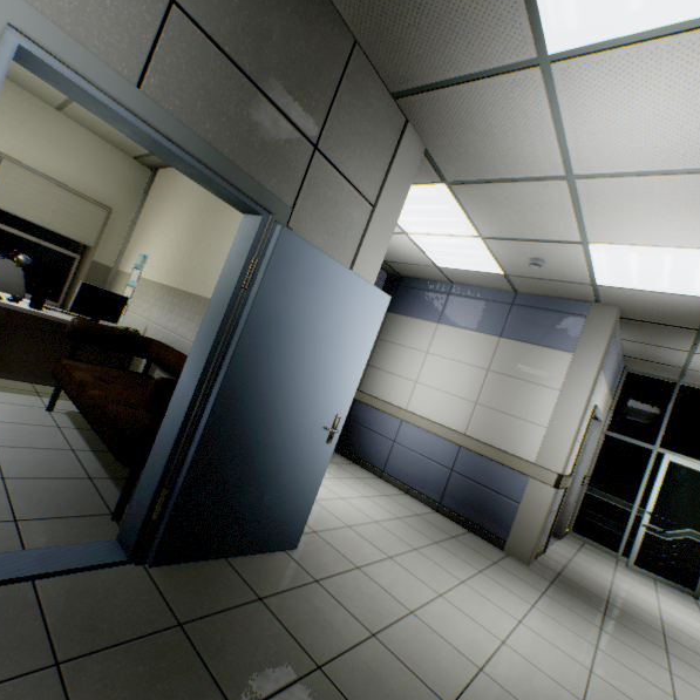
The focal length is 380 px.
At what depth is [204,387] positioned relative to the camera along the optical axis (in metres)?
2.08

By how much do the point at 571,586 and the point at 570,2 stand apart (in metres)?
5.22

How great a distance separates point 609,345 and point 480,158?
10.6ft

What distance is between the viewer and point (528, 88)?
2185 millimetres

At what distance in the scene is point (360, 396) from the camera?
6440 mm

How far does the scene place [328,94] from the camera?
225 cm

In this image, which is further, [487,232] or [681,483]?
[681,483]

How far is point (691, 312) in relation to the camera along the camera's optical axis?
4.11 metres

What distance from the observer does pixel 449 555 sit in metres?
3.87

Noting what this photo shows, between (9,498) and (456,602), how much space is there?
3171mm

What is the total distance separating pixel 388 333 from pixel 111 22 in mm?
5398

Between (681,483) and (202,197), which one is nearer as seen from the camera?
(202,197)

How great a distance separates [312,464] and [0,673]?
5.69 feet

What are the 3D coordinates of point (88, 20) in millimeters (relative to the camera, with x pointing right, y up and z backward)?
(-976, 1227, -1388)

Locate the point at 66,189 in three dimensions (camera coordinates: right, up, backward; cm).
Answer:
(-402, 227, -524)

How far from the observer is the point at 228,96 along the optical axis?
1.83 meters

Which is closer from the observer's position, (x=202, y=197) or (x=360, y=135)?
(x=360, y=135)

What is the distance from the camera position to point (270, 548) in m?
2.59

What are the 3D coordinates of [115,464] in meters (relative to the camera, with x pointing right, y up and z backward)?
(-1.94, -0.95, -3.06)

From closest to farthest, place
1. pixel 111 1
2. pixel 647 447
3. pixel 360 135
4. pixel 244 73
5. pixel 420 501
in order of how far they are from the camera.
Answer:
pixel 111 1 < pixel 244 73 < pixel 360 135 < pixel 420 501 < pixel 647 447

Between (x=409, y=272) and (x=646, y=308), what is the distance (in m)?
3.19

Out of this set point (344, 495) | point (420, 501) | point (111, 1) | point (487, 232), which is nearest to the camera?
point (111, 1)

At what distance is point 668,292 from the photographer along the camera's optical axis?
3866 millimetres
